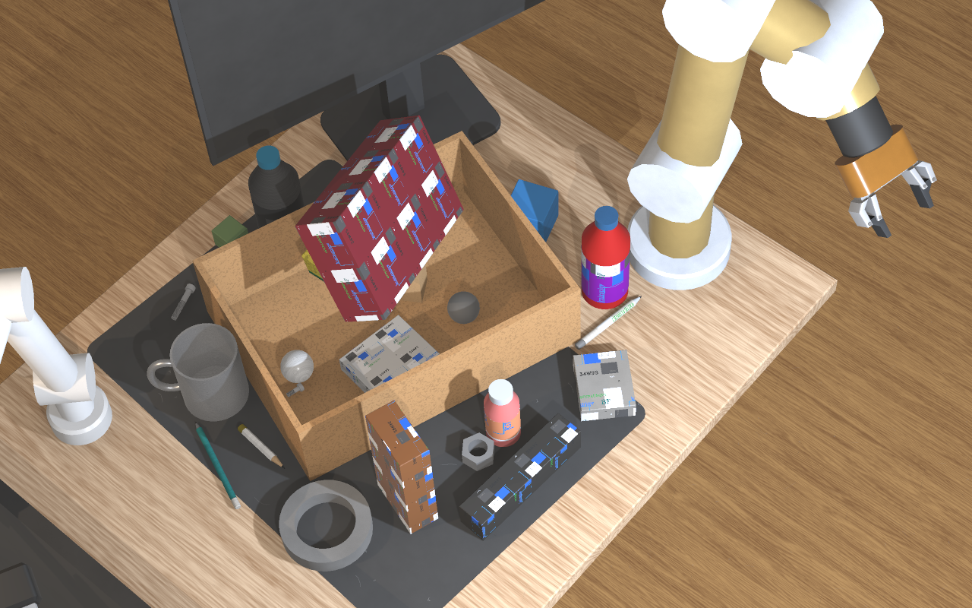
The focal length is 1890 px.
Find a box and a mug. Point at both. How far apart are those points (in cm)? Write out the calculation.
Box: at (520, 476), depth ≈ 232.5 cm
Mug: at (206, 372), depth ≈ 247.4 cm
Difference across the image ≈ 42.6 cm
Depth difference = 247.4 − 232.5 = 14.9 cm
Straight-line distance = √(difference across the image² + depth difference²) = √(42.6² + 14.9²) = 45.1 cm
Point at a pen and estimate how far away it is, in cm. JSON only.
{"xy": [217, 467], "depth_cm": 239.0}
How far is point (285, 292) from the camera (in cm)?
254.0
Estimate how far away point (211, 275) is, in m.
2.461
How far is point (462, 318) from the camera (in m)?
2.472
